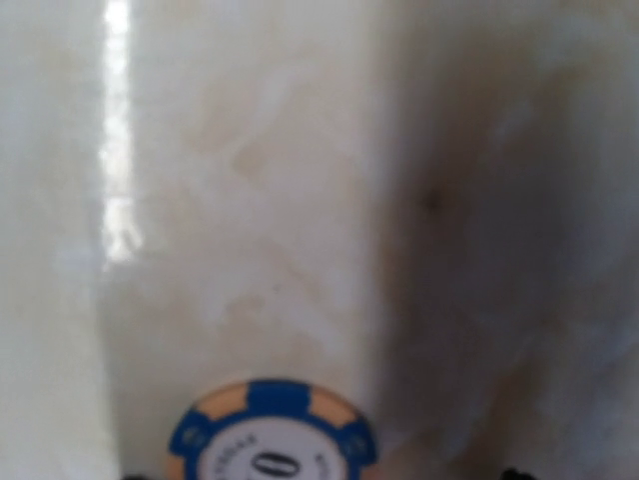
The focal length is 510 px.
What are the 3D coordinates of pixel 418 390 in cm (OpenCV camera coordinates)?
(1.9, 2.7, 8.9)

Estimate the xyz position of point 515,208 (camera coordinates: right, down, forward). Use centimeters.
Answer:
(3.3, -0.5, 7.9)

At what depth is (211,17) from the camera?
0.069 meters

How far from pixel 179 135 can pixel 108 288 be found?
28mm

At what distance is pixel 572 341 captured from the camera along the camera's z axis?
0.087m

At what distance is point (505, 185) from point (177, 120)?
0.052 metres

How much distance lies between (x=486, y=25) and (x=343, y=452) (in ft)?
0.250

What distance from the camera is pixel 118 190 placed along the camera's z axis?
0.076 metres

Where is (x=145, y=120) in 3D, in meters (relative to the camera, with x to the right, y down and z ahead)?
(-0.025, -0.018, 0.073)

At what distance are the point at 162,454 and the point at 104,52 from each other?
0.236 ft

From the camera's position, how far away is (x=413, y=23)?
7.0 cm

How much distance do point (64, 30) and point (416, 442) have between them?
0.305 ft

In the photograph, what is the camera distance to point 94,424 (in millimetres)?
89

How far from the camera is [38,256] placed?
3.08 inches

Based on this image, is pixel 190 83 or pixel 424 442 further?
pixel 424 442

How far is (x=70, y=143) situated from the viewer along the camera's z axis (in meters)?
0.073

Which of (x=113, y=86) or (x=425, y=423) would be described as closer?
(x=113, y=86)

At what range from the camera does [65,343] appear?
0.083 m

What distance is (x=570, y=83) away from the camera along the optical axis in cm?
7.3

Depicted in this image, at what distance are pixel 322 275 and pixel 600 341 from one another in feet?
0.180
